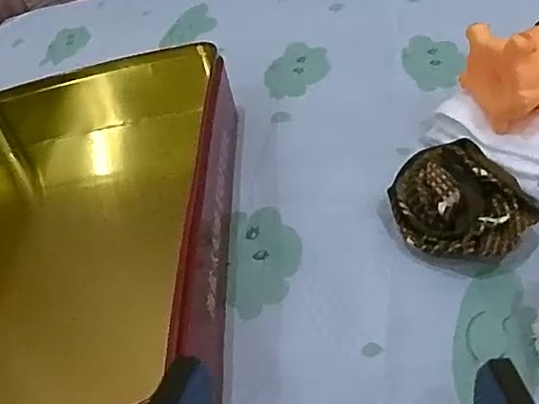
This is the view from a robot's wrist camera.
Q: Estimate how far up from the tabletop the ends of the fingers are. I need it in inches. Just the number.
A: 3
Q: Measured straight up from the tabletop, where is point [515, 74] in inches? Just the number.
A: 2
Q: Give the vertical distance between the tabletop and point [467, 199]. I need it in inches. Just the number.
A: 1
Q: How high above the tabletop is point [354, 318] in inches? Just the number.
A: 0
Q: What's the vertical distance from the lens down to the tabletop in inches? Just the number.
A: 8
